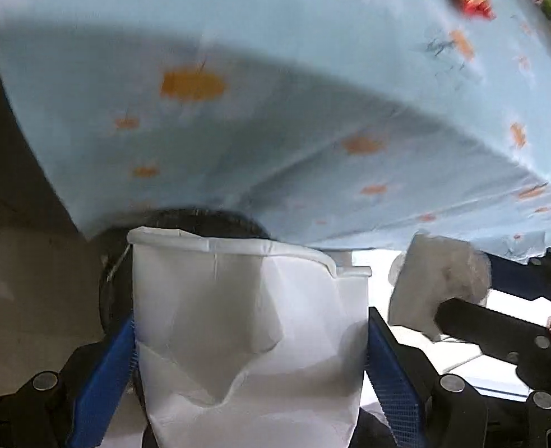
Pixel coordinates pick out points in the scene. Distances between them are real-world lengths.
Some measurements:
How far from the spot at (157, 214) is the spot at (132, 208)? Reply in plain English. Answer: The estimated distance from the spot at (157, 214) to the spot at (132, 208) is 4.6 cm.
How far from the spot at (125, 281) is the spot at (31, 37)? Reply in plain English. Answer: The estimated distance from the spot at (125, 281) to the spot at (31, 37) is 35.8 cm.
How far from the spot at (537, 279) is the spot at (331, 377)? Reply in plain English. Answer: The estimated distance from the spot at (537, 279) to the spot at (331, 377) is 13.5 cm.
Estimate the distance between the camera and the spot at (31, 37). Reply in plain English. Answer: As far as I can tell, the spot at (31, 37) is 8.0 cm from the camera.
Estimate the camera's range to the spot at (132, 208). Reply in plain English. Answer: The spot at (132, 208) is at a depth of 37.7 cm.
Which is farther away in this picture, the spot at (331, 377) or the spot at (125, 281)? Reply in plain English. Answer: Of the spot at (331, 377) and the spot at (125, 281), the one with the larger depth is the spot at (125, 281).
